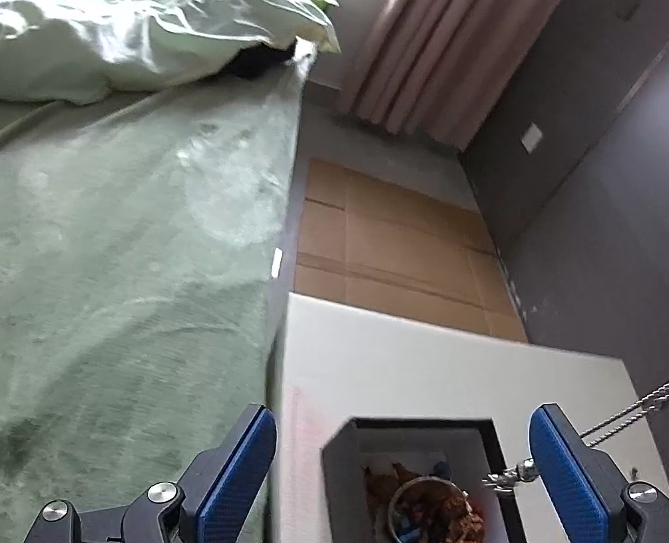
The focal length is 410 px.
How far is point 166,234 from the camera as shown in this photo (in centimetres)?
33.0

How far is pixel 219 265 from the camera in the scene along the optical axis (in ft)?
1.08

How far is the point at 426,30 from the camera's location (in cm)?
126.0

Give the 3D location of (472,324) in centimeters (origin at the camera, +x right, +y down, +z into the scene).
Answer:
(36.6, 14.0, 103.9)

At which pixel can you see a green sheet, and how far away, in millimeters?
(63, 303), 249 millimeters

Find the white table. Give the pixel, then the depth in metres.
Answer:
(436, 369), 0.329 metres

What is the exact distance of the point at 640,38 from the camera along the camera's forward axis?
0.80 meters

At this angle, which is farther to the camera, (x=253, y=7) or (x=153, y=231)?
(x=253, y=7)

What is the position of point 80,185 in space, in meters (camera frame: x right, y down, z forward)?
(-0.243, -0.084, 0.330)

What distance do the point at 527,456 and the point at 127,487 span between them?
0.31 metres

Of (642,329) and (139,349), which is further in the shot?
(642,329)

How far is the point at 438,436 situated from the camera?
0.24 metres

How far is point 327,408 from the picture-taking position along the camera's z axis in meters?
0.27

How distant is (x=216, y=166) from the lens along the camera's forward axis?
422 millimetres

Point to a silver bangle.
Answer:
(420, 492)

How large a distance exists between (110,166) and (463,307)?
37.02 inches

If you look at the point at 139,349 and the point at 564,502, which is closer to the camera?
the point at 564,502

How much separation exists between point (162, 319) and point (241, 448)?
0.21m

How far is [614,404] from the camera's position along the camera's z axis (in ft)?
1.21

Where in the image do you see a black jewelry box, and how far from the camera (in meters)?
[344, 530], 0.194 meters

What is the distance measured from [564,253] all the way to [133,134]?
105.5 centimetres
